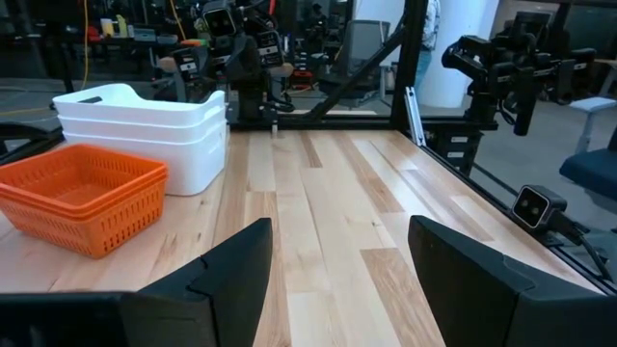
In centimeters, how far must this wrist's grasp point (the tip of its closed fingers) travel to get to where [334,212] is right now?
33.0

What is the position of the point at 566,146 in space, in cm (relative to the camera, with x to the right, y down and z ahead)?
(246.8, -28.8, 299.2)

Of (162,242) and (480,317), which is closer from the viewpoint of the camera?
(480,317)

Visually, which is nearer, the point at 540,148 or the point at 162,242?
the point at 162,242

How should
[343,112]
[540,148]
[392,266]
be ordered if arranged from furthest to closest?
[540,148] > [343,112] > [392,266]

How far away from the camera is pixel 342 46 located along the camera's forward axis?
3015 millimetres

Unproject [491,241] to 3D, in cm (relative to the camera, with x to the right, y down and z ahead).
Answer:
(22.8, 8.2, 39.4)

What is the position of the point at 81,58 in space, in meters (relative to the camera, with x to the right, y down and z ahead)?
(-2.657, -1.366, 3.563)

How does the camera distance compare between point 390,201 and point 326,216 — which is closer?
point 326,216

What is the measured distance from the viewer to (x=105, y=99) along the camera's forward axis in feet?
1.531

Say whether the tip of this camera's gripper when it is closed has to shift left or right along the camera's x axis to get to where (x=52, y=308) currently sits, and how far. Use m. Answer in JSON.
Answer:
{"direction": "left", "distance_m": 0.039}

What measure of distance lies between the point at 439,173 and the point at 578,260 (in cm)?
26.1

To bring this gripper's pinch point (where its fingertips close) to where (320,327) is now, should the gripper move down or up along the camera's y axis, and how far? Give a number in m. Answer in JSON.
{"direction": "down", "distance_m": 0.111}

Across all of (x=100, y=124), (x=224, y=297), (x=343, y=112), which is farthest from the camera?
(x=343, y=112)

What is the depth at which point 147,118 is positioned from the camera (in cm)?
39.3

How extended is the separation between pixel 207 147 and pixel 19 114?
3.765 metres

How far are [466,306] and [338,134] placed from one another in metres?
0.699

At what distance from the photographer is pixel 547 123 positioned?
3.561 meters

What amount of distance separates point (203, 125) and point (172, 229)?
144 millimetres

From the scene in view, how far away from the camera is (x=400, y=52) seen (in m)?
0.751

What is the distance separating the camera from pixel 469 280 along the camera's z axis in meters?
0.071

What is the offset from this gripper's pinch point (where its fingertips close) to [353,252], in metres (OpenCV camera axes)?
(0.038, 0.068, 0.251)

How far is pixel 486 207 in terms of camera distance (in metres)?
0.476

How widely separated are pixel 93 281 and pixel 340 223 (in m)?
0.277

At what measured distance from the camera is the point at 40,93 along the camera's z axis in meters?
3.677

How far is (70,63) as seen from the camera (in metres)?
3.575

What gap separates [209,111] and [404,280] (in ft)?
1.090
